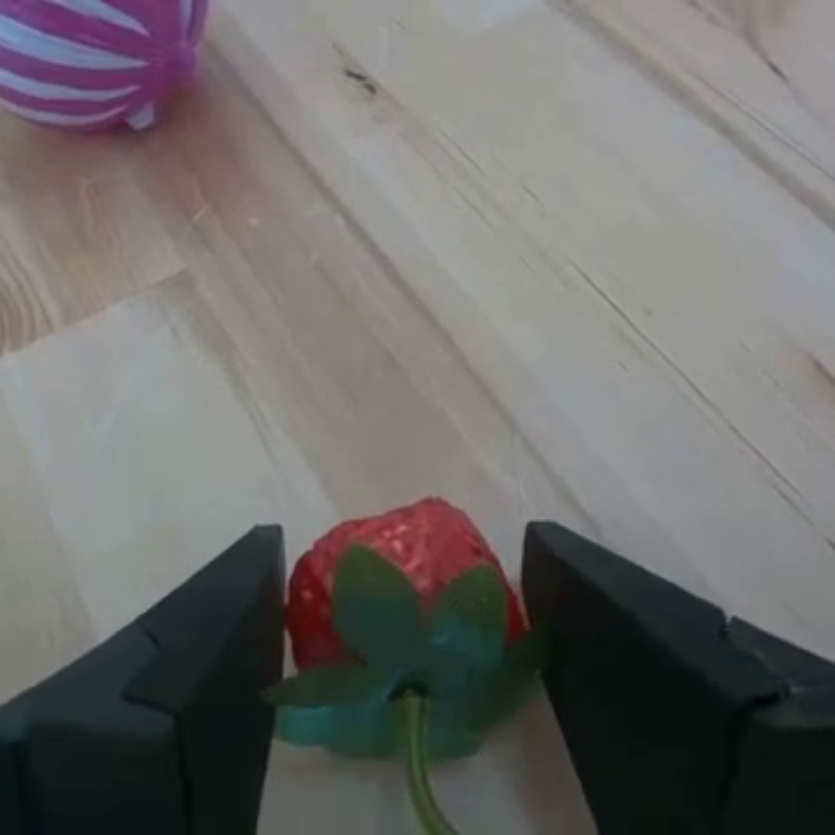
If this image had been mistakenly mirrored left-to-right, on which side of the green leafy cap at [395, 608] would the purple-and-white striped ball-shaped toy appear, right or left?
Right

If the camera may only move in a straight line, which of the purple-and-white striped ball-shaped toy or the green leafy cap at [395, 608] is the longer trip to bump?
The purple-and-white striped ball-shaped toy

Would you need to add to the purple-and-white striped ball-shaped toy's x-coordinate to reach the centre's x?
Yes

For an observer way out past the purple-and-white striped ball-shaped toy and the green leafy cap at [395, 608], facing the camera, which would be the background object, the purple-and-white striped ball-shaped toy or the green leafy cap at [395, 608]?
The green leafy cap

